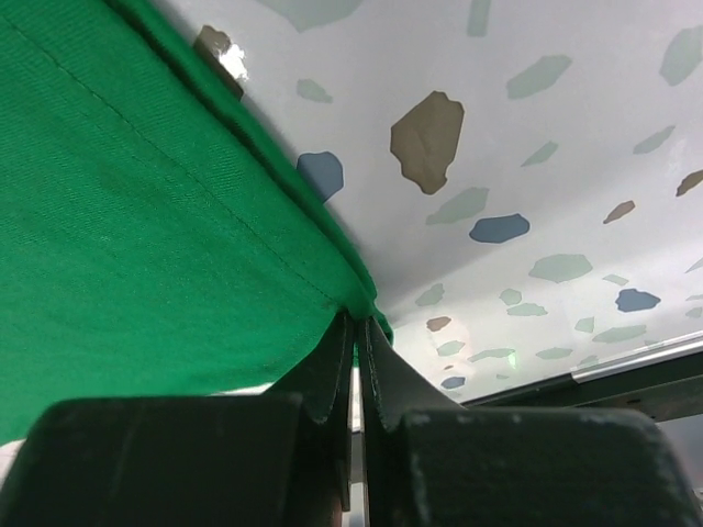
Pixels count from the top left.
How far is the point at 567,48 from me, looking through this camera? Report lengths in centimetres.
Answer: ~7.6 cm
Compute the depth of the point at 486,93 in camera coordinates. Report lengths in centimetres.
Answer: ~8.3 cm
The point at 233,385 nearer to the lens than the point at 162,133? Yes or no?
Answer: No
